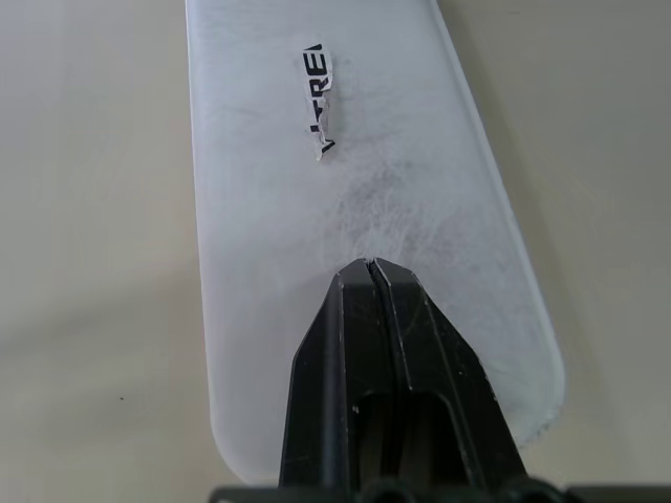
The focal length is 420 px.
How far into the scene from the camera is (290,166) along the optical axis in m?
0.115

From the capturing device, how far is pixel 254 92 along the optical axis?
12.4cm

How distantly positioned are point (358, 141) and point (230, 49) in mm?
54

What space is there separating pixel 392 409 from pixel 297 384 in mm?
15

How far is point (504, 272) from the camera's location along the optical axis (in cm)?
10.2

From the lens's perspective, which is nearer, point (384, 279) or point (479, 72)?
point (384, 279)

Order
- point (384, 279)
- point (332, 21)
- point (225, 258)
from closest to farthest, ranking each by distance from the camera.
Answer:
1. point (384, 279)
2. point (225, 258)
3. point (332, 21)

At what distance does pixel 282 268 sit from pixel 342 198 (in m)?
0.024

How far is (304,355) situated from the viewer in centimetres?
6.9

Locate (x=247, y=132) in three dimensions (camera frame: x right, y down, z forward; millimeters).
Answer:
(-25, -35, 120)

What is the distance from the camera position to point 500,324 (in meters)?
0.098

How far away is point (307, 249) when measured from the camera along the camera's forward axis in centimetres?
10.7

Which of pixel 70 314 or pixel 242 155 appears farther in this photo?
pixel 70 314

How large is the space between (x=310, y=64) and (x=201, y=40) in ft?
0.125

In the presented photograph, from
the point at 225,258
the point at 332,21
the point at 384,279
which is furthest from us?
the point at 332,21

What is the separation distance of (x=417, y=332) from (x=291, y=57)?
0.098 meters

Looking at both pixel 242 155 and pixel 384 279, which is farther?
pixel 242 155

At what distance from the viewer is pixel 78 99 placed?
174 millimetres

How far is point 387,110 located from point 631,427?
4.16 inches

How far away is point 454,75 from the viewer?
4.90 inches

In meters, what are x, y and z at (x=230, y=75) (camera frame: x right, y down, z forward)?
(-0.032, -0.055, 0.127)

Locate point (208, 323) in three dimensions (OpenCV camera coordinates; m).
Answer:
(-0.033, 0.018, 0.107)

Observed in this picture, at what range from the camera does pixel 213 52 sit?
0.131 m
